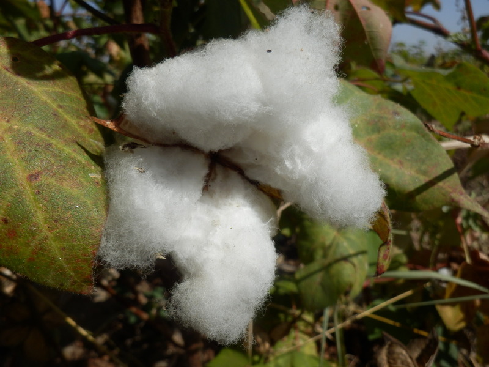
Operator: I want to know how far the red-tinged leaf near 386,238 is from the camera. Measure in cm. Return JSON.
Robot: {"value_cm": 14.3}
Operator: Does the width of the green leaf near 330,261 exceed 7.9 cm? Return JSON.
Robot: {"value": false}
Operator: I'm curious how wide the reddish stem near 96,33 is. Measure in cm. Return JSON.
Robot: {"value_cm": 0.2}
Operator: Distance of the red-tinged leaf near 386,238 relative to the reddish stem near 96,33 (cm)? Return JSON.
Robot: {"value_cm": 11.1}
